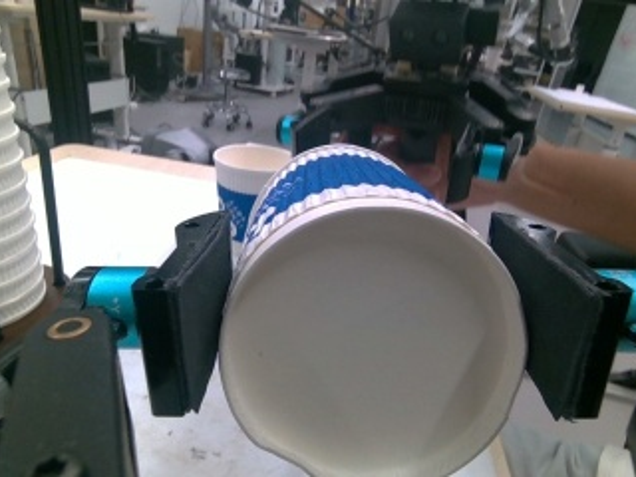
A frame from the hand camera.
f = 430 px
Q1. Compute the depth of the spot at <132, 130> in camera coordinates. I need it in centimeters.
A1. ~288.2 centimeters

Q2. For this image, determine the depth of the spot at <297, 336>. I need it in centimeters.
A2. ~7.5 centimeters

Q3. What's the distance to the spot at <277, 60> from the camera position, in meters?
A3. ~4.412 meters

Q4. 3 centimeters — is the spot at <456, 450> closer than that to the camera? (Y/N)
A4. N

